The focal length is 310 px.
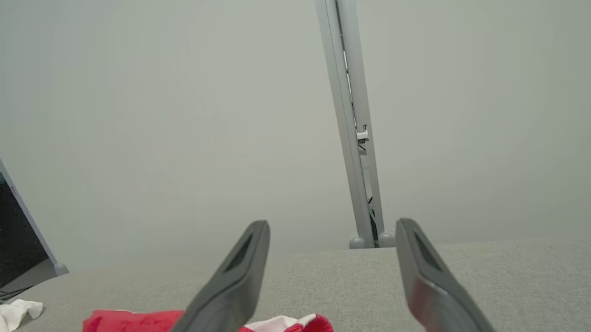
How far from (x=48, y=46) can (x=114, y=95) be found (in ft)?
0.610

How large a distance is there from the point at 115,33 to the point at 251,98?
32.9 cm

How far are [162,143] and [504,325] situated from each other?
74.9 centimetres

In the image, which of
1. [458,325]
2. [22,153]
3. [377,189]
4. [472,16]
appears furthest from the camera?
[22,153]

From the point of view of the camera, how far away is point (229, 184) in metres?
0.771

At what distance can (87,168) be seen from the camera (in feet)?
2.824

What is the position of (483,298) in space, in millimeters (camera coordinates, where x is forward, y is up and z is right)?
(292, -133, 188)

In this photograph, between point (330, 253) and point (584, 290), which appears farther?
point (330, 253)

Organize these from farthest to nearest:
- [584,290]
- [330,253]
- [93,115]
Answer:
[93,115], [330,253], [584,290]

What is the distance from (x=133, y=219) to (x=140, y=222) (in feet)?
0.067

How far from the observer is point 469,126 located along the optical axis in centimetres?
59.2

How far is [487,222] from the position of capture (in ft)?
2.113

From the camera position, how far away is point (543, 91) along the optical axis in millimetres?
536

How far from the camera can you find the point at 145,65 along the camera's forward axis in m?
0.726

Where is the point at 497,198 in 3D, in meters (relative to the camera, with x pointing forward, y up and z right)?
(0.621, -0.068, 0.426)

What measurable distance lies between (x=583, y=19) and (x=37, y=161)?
1275mm

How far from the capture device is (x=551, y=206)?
0.595 m

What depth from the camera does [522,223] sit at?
2.047ft

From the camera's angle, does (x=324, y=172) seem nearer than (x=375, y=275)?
No

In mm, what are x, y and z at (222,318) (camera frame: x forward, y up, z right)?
(74, -36, -17)

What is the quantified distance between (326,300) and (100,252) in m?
0.860

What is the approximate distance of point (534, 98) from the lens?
0.544 m

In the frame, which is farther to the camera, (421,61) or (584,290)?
(421,61)
